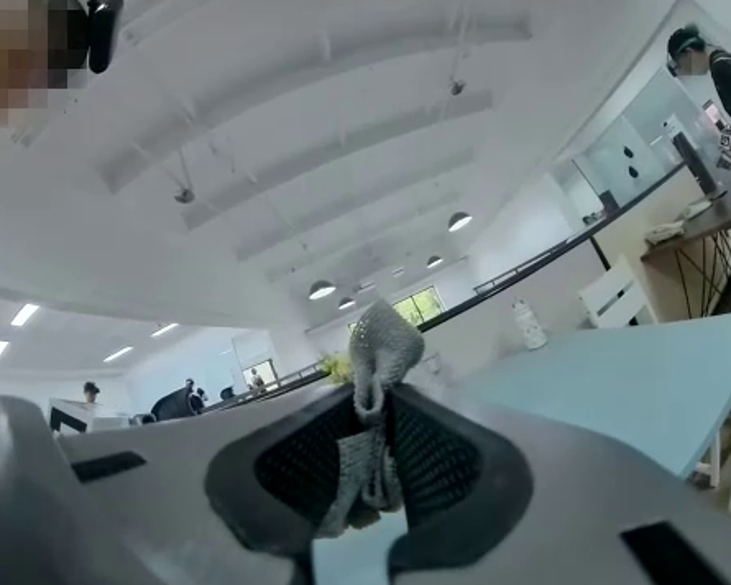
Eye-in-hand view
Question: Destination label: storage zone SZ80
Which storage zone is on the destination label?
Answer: The destination label says storage zone SZ80.

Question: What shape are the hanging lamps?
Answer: The hanging lamps are dome-shaped.

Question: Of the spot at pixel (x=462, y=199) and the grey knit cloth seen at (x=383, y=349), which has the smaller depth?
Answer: The grey knit cloth seen at (x=383, y=349), by the look of it.

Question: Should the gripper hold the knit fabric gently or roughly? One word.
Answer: Gently

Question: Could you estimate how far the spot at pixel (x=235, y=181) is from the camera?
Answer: Maybe 10.1 feet.

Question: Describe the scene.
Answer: A gripper with dark ribbed fingers holds a piece of grey textured fabric in a bright, white-walled room. A pale blue table with a white bottle and a white chair are to the right, and a few people are in the background. Round lamps hang from the white beamed ceiling.

